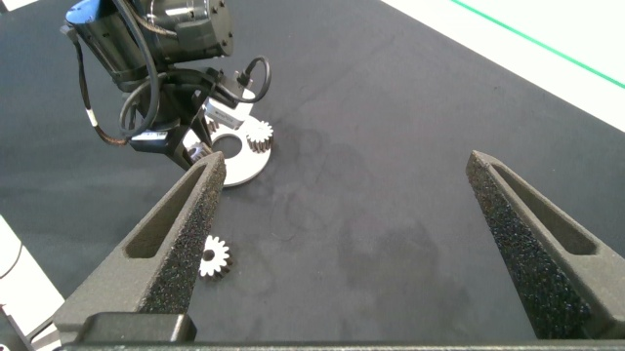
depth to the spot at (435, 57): 0.647 meters
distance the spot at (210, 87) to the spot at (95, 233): 0.278 meters
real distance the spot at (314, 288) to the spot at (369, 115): 0.309 meters
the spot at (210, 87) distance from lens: 0.327 meters
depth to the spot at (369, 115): 0.561 meters
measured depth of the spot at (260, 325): 0.386 meters
